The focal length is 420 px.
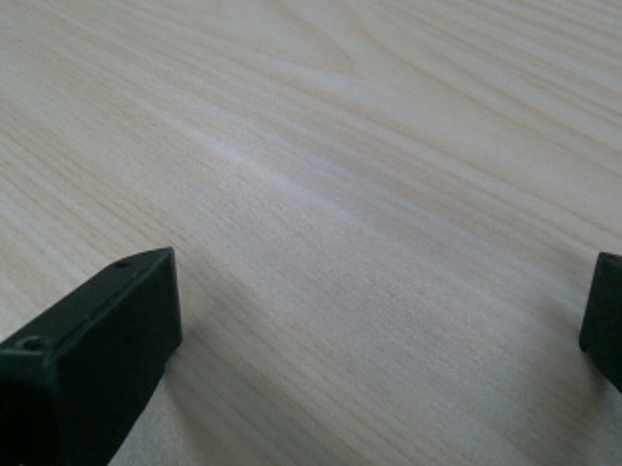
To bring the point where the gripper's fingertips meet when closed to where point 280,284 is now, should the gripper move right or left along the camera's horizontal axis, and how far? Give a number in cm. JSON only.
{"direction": "left", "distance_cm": 2.3}

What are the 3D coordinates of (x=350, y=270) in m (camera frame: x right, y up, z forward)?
(0.010, -0.010, 0.106)

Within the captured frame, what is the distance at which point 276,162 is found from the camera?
0.402 ft

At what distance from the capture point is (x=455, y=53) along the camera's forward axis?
5.46 inches

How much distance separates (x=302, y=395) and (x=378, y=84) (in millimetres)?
96

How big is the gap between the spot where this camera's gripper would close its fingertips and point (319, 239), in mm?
14

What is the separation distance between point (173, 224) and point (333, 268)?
1.75 inches

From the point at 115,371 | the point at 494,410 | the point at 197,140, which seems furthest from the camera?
the point at 197,140

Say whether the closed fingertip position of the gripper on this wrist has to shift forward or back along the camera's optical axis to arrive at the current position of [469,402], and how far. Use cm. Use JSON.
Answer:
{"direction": "back", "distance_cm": 2.1}

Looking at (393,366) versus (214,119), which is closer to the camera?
(393,366)

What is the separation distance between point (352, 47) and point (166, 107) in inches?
2.53

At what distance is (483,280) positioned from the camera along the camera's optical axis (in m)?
0.10

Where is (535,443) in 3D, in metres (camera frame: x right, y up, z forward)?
(0.047, -0.045, 0.086)

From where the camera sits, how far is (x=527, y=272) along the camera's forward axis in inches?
4.05

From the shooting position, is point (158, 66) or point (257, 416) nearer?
point (257, 416)

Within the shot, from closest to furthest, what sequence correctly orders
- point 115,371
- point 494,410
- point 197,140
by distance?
point 115,371, point 494,410, point 197,140

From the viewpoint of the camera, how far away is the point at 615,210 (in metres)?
0.11

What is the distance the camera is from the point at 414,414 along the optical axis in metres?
0.09

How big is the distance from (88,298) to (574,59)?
15.6 centimetres

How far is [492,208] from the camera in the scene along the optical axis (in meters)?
0.11

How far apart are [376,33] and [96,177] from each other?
4.00 inches

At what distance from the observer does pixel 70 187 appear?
0.403ft

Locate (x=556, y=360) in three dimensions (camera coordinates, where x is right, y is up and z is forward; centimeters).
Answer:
(5.6, -2.9, 9.3)

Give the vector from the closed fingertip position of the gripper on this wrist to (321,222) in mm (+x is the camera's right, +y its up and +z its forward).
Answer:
(-13, 9, 1)

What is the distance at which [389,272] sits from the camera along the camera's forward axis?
10.5 centimetres

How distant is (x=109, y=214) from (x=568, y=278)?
12.1 cm

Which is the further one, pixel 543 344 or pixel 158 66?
pixel 158 66
